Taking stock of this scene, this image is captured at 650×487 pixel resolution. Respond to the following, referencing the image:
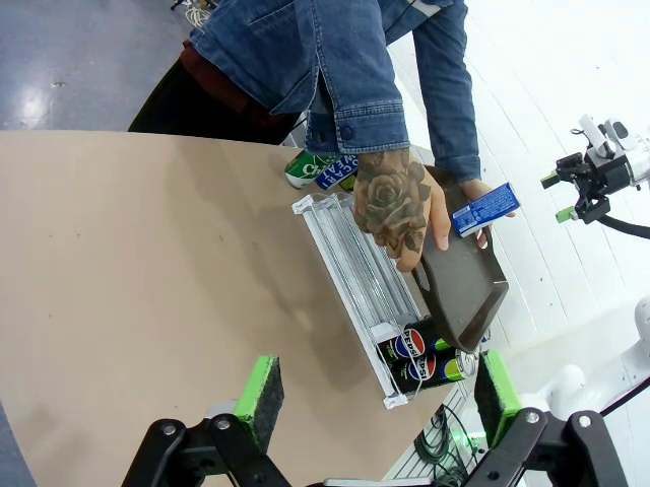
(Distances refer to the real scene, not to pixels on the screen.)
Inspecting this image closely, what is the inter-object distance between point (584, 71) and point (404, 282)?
1626 millimetres

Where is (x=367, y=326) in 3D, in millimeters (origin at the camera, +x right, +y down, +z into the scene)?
(72, 131, 607)

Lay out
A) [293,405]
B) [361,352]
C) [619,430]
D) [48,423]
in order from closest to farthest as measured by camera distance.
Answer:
[48,423] < [293,405] < [361,352] < [619,430]

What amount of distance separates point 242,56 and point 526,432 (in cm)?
63.0

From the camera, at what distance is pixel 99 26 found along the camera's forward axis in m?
1.572

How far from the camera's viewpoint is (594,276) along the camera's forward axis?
1.541 m

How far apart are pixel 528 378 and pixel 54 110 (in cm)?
279.9

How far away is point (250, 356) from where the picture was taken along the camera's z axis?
0.431 meters

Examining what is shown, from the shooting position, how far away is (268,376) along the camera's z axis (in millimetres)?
122

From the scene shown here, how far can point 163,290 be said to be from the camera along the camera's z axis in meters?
0.384

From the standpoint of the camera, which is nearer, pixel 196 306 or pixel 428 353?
pixel 196 306

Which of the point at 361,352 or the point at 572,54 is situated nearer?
the point at 361,352

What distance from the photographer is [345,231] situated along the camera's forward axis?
68.4 cm

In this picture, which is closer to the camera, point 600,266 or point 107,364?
point 107,364

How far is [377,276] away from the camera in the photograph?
69.6 centimetres

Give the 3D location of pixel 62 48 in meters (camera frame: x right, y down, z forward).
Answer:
(-1.350, -1.030, 1.344)

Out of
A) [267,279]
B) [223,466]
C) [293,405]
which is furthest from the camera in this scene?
[267,279]

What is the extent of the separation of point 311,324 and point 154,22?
2.376 metres

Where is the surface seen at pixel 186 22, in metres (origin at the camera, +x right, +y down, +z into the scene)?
(-0.982, -1.602, 2.150)

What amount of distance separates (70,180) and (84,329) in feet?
0.562

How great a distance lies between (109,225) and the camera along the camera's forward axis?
1.191ft

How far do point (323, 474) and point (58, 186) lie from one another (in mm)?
478

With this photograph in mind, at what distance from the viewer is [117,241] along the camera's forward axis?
14.35 inches
